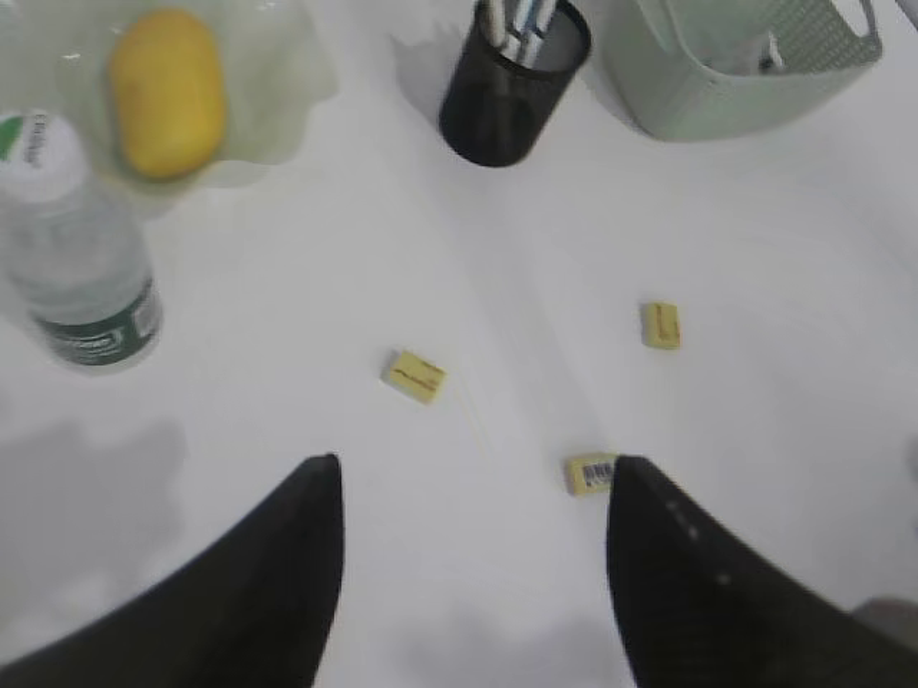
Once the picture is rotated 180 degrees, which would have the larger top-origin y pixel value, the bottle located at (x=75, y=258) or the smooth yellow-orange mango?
the smooth yellow-orange mango
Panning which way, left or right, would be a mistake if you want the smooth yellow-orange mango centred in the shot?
right
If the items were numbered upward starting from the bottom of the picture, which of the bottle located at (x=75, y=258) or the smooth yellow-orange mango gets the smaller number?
the bottle
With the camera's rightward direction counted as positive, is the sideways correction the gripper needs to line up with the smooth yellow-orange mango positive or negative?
negative
